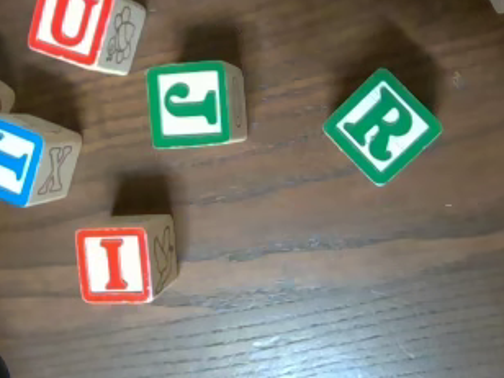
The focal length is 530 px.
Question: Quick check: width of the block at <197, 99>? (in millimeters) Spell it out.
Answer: thirty-five millimetres

